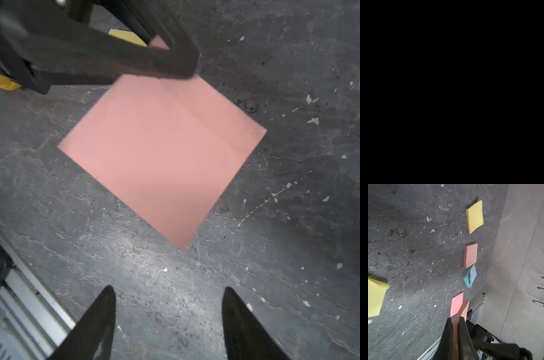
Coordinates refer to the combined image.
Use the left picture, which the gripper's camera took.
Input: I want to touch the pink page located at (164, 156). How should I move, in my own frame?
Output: 0.2 inches to the left, then 2.0 inches up, then 1.4 inches forward.
